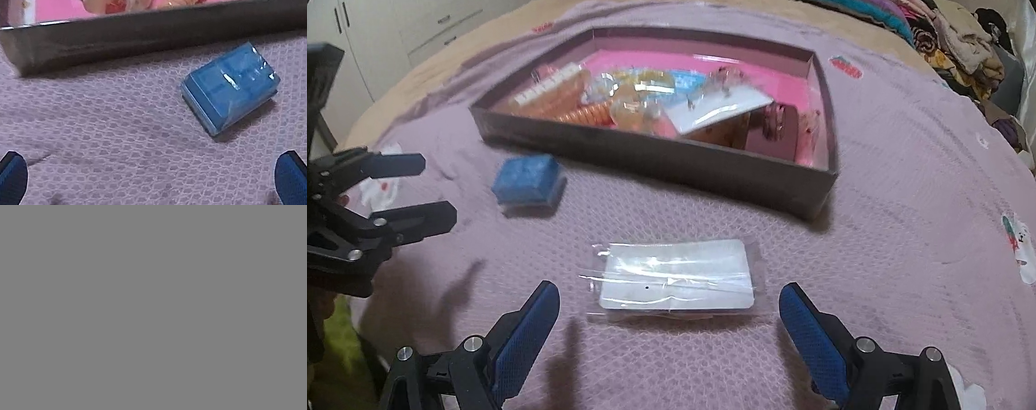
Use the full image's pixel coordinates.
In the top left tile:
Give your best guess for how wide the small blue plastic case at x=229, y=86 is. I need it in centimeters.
3 centimeters
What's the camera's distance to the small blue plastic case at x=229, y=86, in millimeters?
148 millimeters
